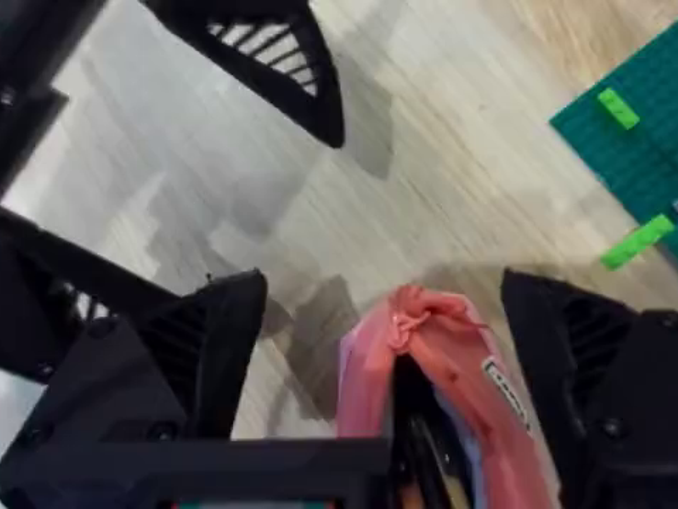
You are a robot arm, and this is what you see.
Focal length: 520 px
- What distance separates the spot at pixel (280,416) from the camera in metres?
- Its depth is about 0.30 m.
- Report the point-to-point distance between the spot at pixel (451,222) and the spot at pixel (280,416). [metres]
- It's about 0.15 m.
- How much distance lies between the spot at pixel (61,205) and the spot at pixel (403,297), point to point in metres?
- I'd say 0.25 m.
- Measure how far the spot at pixel (233,383) and the spot at pixel (521,44) are from each other. [metres]
- Roughly 0.25 m in a straight line.
- Is the gap between the camera and the spot at pixel (451,222) smaller than 0.2 m?
- No.
- Camera distance of the spot at pixel (403,297) in metres?
- It's 0.23 m away.
- Tell me how far into the scene the spot at pixel (233,383) sits, measured from the camera. [metres]
- 0.15 m or so.
- Okay, how far behind the spot at pixel (473,53) does the spot at pixel (61,205) sit in metres?
- 0.06 m.
